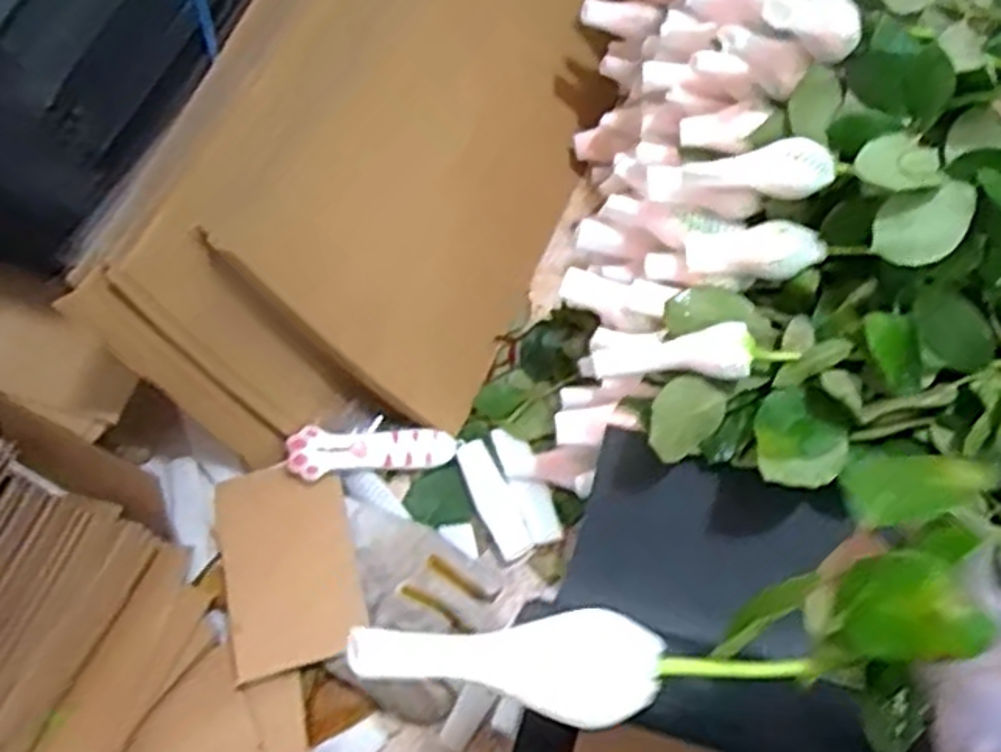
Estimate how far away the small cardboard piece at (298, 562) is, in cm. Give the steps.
Opposite edges: (274, 465), (303, 667)
True size parallel to the image plane: about 13.2 cm
Size in the image = sqrt((303 - 274)^2 + (667 - 465)^2) = 204 px
Focal length: about 890 px
Distance from the camera = focal length * true size / size in the image = 890 * 13.2 / 204 = 57.6 cm
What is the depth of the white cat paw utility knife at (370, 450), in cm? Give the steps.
Opposite edges: (286, 452), (456, 452)
True size parallel to the image plane: about 11.8 cm
Size in the image = 456 - 286 = 170 px
Distance from the camera = focal length * true size / size in the image = 890 * 11.8 / 170 = 61.8 cm
